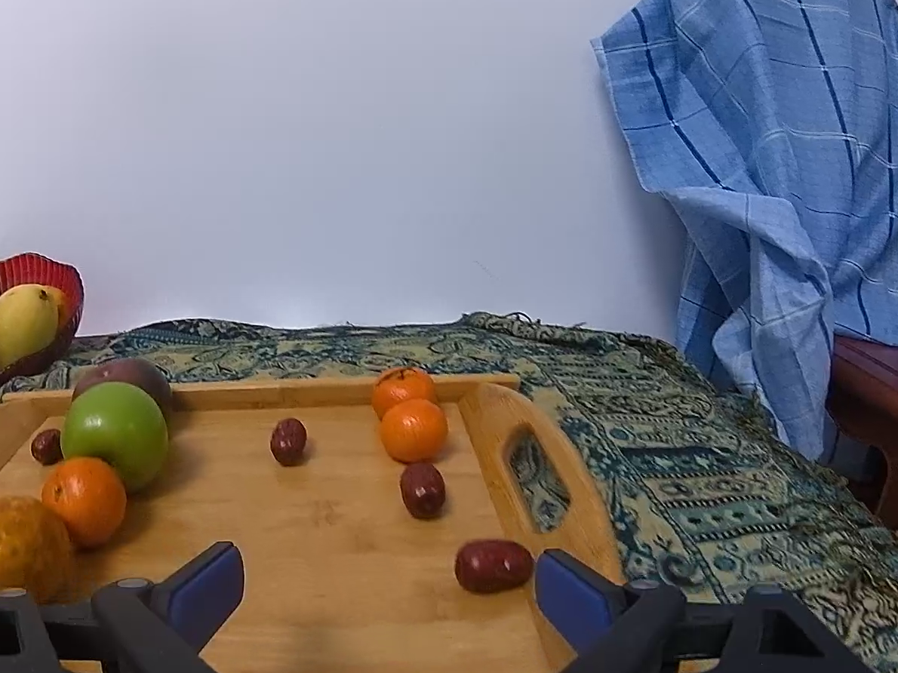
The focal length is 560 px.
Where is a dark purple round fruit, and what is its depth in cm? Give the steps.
Position in the image: (420, 481)
Opposite edges: (422, 462), (422, 518)
Span in the image = 518 - 462 = 56 px
True span: about 2.6 cm
Depth = focal length * true span / span in the image = 560 * 2.6 / 56 = 26.0 cm
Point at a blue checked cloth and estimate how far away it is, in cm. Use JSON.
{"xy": [773, 96], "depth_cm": 44.2}
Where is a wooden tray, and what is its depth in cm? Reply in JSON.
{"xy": [353, 607], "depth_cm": 21.0}
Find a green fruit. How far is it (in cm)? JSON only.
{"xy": [115, 423], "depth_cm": 24.9}
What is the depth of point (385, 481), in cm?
28.9
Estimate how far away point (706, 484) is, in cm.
30.0
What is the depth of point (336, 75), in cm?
59.2
